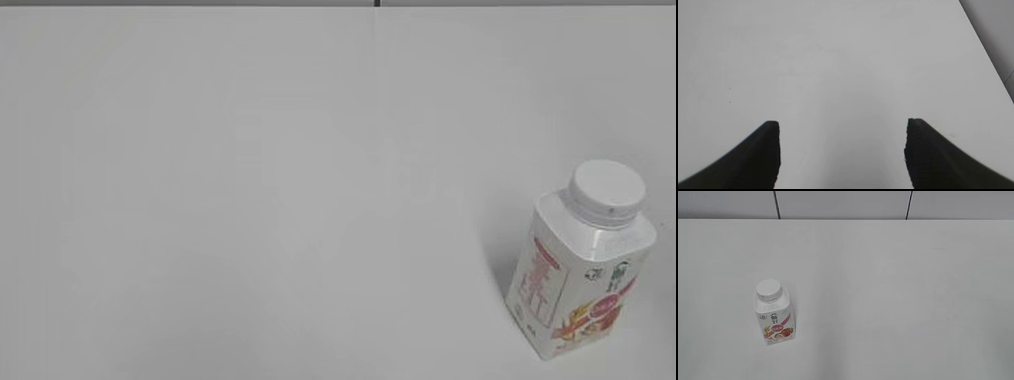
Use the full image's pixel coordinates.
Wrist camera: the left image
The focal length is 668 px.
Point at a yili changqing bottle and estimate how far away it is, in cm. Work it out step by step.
Location: (579, 268)
Edge pixels: (526, 234), (634, 286)
Size in pixels = sqrt((634 - 526)^2 + (286 - 234)^2) = 120 px
Actual size: about 6.7 cm
Depth = focal length * actual size / size in pixels = 668 * 6.7 / 120 = 37.3 cm
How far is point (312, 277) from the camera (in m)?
0.45
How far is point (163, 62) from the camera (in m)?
0.63
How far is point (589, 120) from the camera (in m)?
0.59
